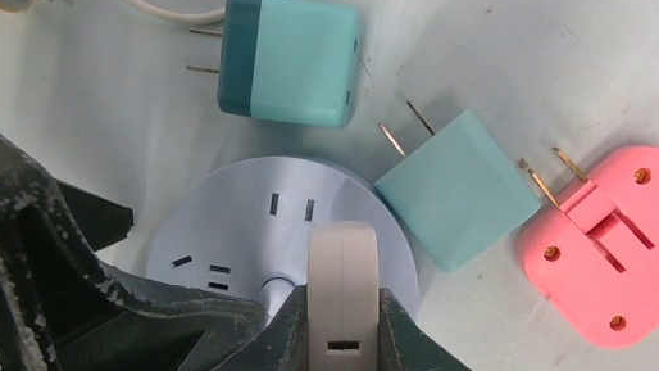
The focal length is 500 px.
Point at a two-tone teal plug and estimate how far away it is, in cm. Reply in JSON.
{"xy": [290, 48], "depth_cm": 16.7}
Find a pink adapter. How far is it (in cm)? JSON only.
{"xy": [635, 239], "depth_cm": 17.5}
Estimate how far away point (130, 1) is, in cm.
19.5
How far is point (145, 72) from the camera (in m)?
0.200
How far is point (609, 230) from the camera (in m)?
0.176
